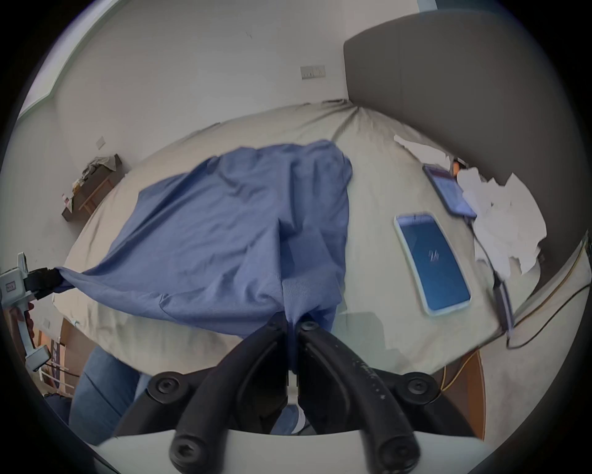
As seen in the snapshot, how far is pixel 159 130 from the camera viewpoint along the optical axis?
1040 mm

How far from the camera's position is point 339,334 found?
0.512 feet

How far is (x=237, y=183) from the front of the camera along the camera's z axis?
1.117 feet

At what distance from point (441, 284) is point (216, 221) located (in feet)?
1.134

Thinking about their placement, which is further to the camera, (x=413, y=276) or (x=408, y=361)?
(x=413, y=276)

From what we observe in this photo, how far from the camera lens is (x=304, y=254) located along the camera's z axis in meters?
0.213

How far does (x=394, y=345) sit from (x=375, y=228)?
0.508ft

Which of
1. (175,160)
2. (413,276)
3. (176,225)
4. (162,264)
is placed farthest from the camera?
(175,160)

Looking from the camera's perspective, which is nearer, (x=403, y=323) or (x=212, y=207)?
(x=403, y=323)

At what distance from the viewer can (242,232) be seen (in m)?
0.254

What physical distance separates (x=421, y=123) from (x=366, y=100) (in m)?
0.524

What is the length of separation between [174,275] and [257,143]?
499 mm

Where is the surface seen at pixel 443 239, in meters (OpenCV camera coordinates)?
(0.212, 0.004, 0.193)

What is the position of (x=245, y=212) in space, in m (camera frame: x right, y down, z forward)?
(-0.085, -0.041, 0.285)

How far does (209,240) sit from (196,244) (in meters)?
0.025

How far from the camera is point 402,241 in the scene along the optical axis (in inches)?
8.14

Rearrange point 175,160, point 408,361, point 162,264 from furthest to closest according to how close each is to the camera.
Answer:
point 175,160 → point 162,264 → point 408,361

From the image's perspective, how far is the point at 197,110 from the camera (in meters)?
1.005

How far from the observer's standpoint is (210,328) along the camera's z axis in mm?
156

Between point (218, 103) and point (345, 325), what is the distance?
5.073ft

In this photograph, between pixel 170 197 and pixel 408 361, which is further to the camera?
pixel 170 197

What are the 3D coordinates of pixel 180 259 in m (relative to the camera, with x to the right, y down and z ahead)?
(-0.184, 0.035, 0.240)

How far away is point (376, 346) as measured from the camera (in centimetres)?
14.1
